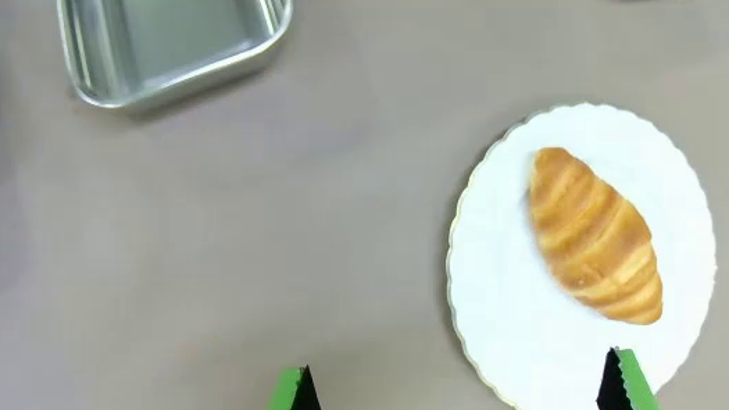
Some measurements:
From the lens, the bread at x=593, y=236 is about 29.8 centimetres away.
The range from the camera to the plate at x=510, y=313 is 31.8 centimetres.
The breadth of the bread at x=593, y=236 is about 7.1 centimetres.
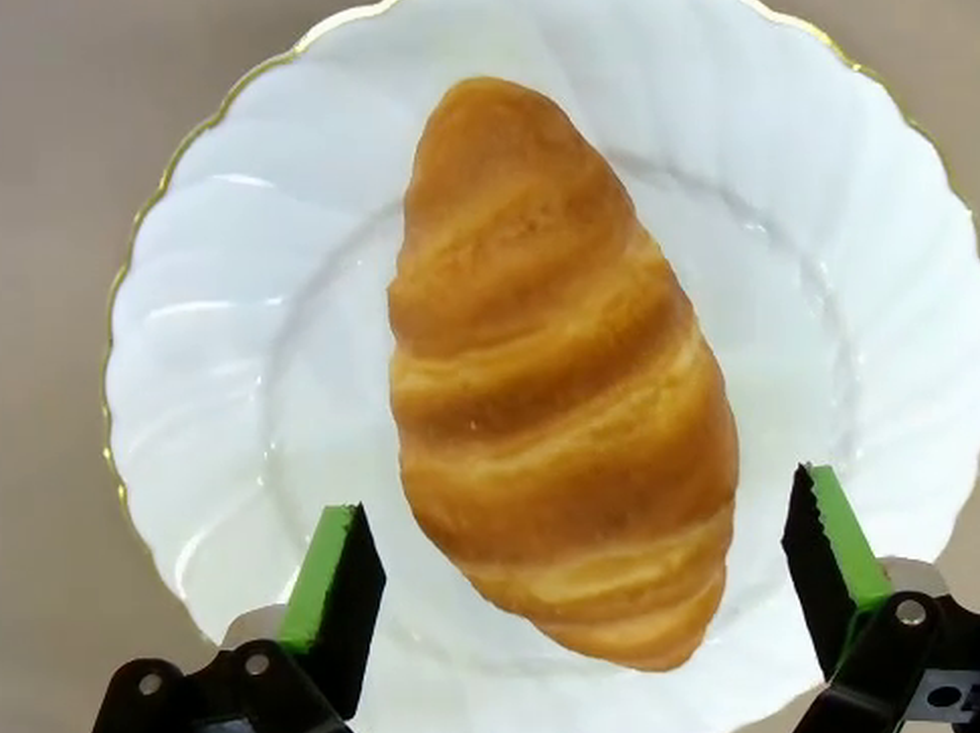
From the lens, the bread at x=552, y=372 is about 12.4 centimetres away.
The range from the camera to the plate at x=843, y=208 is 14.8 centimetres.
